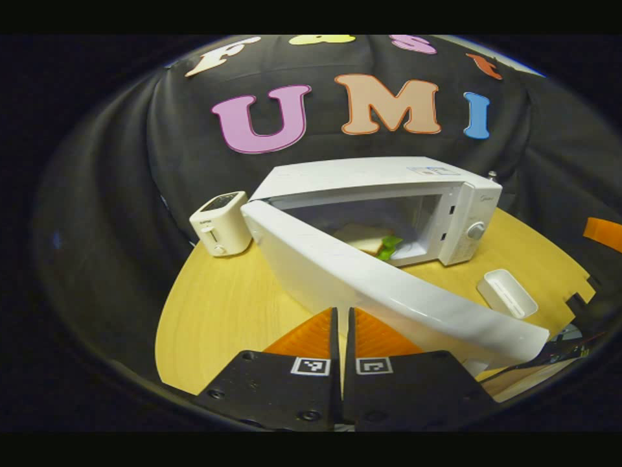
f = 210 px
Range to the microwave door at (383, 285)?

0.128m.

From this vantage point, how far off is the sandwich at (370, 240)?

0.366m.

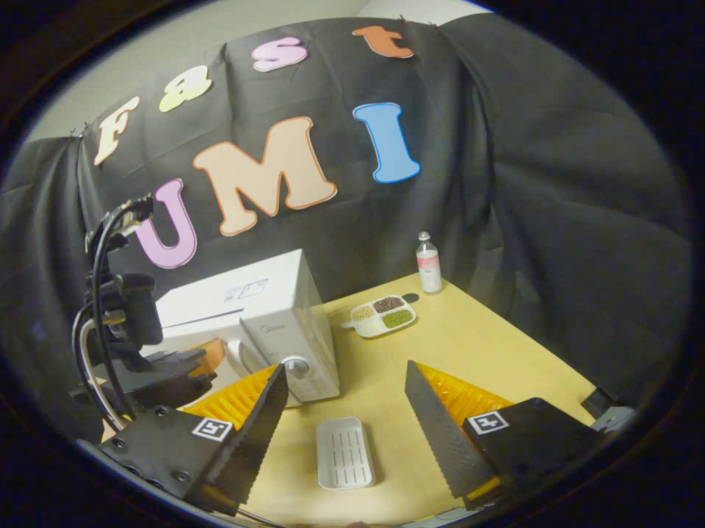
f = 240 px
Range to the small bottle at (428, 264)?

0.609m.

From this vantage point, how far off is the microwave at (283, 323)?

0.299m.

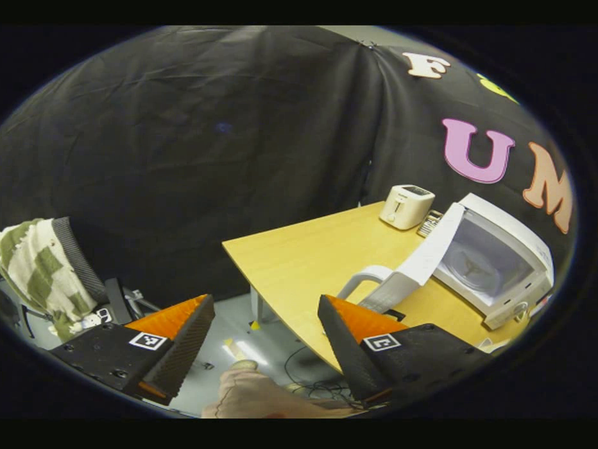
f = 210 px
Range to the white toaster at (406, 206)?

0.603m.

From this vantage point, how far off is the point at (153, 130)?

0.391m.

